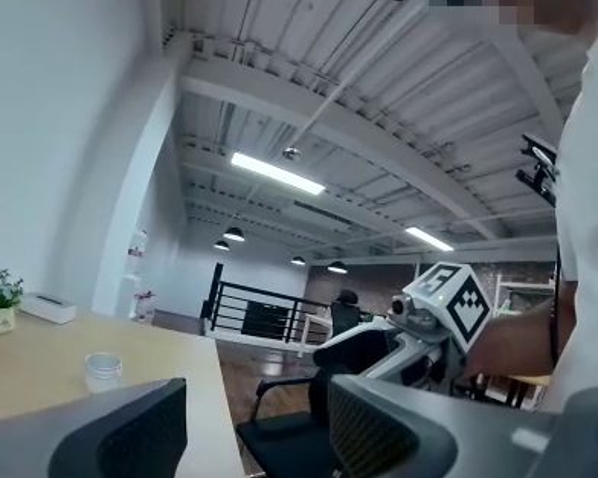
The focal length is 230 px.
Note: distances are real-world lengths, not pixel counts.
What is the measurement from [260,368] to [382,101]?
3.297m

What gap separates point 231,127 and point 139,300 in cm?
249.2

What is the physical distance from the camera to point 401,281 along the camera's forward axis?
4899 millimetres

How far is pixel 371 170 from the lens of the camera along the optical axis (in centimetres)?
317.5

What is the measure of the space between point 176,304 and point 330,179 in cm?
366.0

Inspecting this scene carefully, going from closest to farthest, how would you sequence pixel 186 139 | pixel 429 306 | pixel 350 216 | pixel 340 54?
pixel 429 306 → pixel 340 54 → pixel 186 139 → pixel 350 216

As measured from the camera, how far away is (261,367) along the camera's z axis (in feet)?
9.071

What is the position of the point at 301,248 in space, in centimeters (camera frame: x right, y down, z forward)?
(5.4, 19.5, 497.8)

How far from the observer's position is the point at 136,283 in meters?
1.781

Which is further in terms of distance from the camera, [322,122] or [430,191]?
[430,191]

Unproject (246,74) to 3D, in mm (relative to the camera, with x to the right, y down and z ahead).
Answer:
(-404, -1492, 1811)

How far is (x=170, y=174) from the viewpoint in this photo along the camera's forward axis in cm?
312.7

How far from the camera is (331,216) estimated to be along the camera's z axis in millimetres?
4625

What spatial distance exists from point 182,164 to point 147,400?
397.7 cm

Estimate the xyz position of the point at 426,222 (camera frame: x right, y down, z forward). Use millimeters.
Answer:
(2350, -325, 4168)

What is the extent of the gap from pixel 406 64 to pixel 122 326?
254.2cm

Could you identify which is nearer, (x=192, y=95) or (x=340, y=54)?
(x=340, y=54)

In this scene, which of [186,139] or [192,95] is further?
[186,139]

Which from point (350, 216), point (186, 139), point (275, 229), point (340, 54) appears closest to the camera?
point (340, 54)

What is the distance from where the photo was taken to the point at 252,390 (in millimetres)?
2054

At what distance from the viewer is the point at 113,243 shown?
1.201m

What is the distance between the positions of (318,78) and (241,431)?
2562 mm

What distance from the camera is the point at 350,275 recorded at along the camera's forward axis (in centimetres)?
503.9
